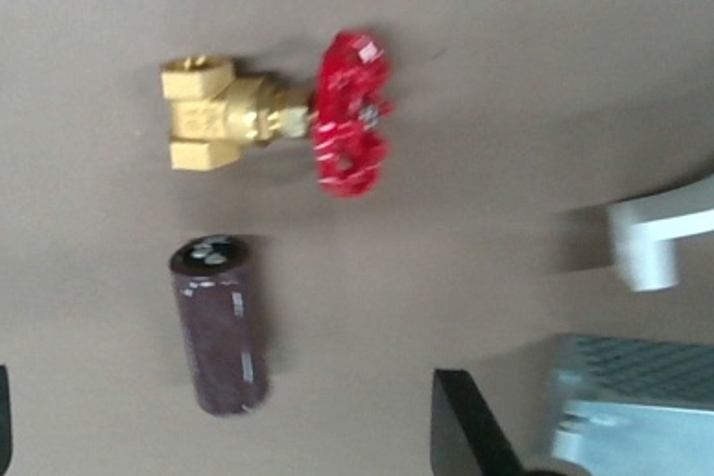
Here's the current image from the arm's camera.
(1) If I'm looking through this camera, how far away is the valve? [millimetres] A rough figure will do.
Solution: 227mm
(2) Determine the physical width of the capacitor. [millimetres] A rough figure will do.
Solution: 30mm
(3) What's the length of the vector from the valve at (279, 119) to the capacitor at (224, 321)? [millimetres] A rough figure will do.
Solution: 81mm
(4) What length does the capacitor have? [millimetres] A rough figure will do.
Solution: 67mm
